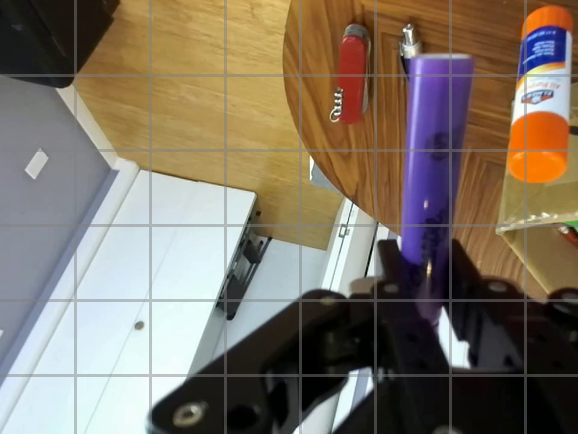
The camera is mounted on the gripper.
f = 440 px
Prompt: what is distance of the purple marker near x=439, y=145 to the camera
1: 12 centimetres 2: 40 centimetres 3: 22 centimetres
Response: 1: 12 centimetres

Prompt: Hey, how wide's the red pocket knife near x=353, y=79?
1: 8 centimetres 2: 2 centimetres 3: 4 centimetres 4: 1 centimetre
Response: 2: 2 centimetres

